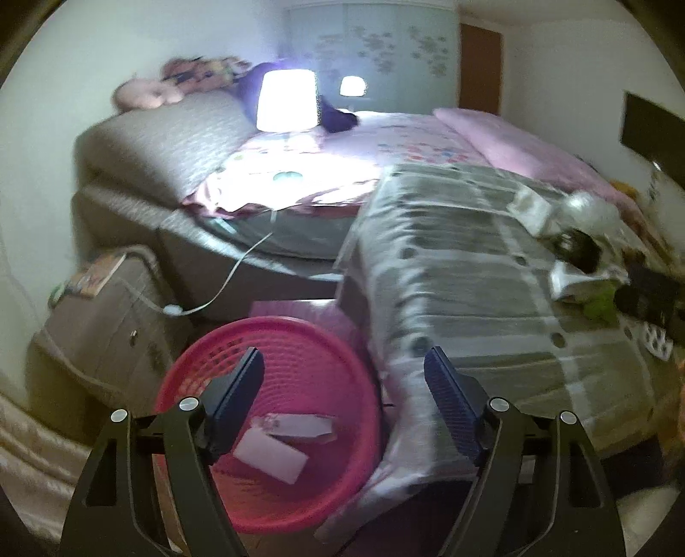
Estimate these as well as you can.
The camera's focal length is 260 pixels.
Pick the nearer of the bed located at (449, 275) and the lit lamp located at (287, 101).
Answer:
The bed
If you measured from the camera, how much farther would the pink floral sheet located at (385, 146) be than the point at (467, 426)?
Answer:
959 mm
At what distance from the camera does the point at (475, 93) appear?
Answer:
2647 mm
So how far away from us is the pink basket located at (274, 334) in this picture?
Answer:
268 mm
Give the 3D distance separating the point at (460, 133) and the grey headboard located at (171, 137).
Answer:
1479 mm
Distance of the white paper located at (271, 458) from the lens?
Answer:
226 mm
